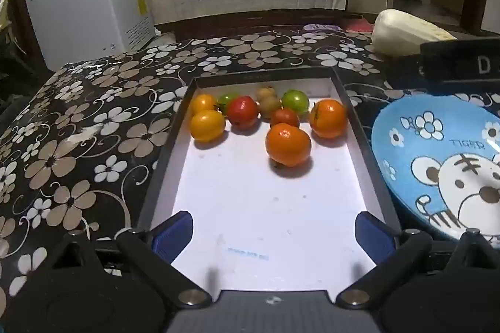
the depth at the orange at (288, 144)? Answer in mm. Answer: Around 235mm
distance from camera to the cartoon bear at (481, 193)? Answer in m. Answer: Around 0.214m
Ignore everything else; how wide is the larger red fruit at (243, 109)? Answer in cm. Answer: Around 3.3cm
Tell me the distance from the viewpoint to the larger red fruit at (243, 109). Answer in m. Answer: Around 0.287m
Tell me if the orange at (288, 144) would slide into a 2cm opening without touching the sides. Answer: Nope
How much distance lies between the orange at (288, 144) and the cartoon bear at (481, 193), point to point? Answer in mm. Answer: Around 199mm
